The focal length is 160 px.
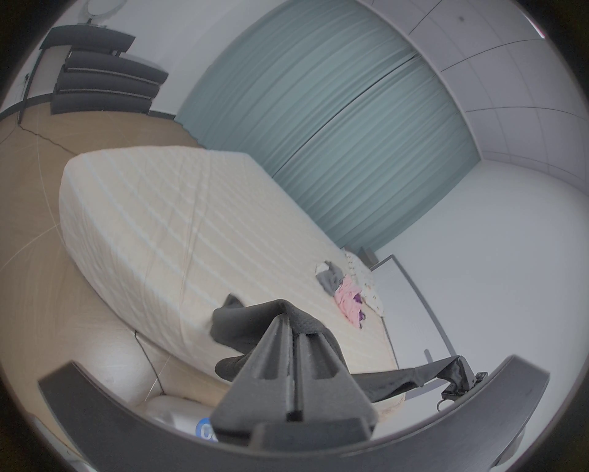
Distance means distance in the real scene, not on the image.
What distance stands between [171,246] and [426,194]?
2.51 metres

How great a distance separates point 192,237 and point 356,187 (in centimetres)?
179.5

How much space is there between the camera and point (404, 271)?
1478 millimetres

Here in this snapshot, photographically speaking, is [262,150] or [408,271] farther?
[262,150]

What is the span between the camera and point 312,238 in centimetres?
128.9

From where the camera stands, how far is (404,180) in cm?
165.1

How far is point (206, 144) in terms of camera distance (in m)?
1.70

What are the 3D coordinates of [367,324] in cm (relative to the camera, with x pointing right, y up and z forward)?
(53.6, -64.5, 100.2)

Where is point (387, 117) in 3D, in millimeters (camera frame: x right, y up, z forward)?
(1048, 1326, 1362)

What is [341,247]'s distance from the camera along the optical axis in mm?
2150

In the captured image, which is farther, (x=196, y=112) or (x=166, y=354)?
(x=196, y=112)

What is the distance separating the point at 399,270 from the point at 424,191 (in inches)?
42.96

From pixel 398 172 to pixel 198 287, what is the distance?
7.049 ft

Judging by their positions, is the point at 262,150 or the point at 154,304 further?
the point at 262,150

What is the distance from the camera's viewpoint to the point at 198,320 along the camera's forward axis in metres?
0.31

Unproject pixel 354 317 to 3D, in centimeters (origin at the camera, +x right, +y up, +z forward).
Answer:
(36.9, -49.6, 86.6)

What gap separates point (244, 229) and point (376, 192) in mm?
1710

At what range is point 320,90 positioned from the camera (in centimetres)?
133.6

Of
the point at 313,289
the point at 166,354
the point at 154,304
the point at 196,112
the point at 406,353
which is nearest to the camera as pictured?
the point at 154,304

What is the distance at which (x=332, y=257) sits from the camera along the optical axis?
1.34 meters

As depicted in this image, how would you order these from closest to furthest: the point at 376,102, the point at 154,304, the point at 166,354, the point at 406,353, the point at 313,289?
the point at 154,304 → the point at 166,354 → the point at 313,289 → the point at 406,353 → the point at 376,102

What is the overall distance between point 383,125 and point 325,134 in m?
0.69

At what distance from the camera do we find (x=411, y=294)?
123.3 centimetres
